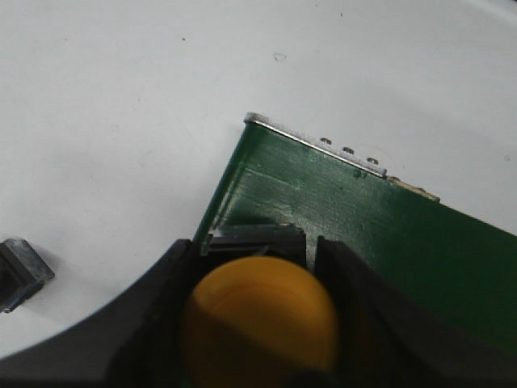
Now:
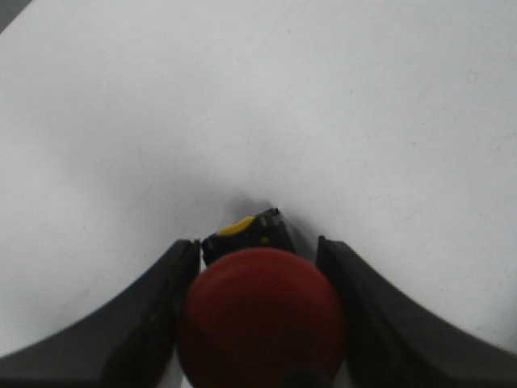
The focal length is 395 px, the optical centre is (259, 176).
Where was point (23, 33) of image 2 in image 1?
out of view
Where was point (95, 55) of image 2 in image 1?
out of view
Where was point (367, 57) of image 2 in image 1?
[47, 137]
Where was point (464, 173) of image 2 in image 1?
[127, 183]
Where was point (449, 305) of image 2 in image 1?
[143, 264]
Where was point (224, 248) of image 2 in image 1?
moved
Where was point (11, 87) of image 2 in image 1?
out of view
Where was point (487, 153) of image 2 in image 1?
[137, 167]
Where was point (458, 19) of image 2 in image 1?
[94, 99]
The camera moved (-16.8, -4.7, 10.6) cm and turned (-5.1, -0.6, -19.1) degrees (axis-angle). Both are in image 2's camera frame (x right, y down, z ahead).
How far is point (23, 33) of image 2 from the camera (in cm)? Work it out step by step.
Same point in image 1: out of view, so can't triangulate
Estimated depth ≈ 15.9 cm
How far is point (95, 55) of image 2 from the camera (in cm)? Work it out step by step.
Same point in image 1: out of view, so can't triangulate
Estimated depth ≈ 16.0 cm
